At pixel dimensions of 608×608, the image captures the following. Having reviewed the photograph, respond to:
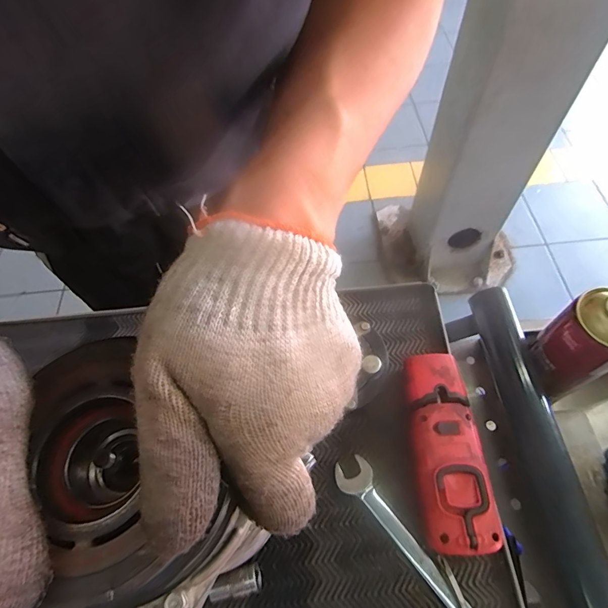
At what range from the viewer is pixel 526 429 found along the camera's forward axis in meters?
0.39

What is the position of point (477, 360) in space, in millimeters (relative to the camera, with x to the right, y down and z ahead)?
(215, 70, 490)

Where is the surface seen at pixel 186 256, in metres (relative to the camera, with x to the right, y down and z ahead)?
(-0.051, -0.021, 0.173)

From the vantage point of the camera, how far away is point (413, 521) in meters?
0.32

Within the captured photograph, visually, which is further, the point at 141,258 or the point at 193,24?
the point at 141,258

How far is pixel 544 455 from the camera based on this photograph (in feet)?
1.22

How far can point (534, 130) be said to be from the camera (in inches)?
37.62

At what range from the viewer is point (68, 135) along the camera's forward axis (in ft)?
0.65

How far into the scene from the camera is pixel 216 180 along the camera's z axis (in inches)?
12.43

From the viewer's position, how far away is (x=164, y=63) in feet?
0.58

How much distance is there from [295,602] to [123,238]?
1.207 ft

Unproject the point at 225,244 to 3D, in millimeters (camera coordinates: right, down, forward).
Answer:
(-32, -25, 165)

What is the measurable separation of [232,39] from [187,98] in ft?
0.13

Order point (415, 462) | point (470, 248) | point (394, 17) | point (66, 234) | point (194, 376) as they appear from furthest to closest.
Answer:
point (470, 248) → point (66, 234) → point (415, 462) → point (394, 17) → point (194, 376)

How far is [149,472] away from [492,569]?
1.004 ft

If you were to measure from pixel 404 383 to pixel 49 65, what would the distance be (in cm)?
33.1

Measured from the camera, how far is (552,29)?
72.4cm

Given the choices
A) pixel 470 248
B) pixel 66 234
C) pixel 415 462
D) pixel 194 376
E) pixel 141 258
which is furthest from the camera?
pixel 470 248

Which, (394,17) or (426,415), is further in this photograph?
(426,415)

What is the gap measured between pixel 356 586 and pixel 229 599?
103 mm

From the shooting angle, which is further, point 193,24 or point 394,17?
point 394,17

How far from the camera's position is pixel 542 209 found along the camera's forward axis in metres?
1.49

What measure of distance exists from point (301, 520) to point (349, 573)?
0.662ft
